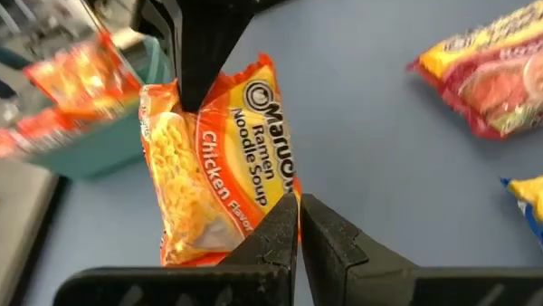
Out of pixel 87,184 and pixel 407,72, the one further from the camera is pixel 87,184.
Seen from the camera, pixel 231,29 lies at a depth of 18 centimeters.
From the lens, pixel 200,215 is about 17 centimeters away.
As far as I can tell, pixel 393,62 is 30 centimeters from the camera.
From pixel 13,27 to pixel 200,215 it is 372 centimeters.
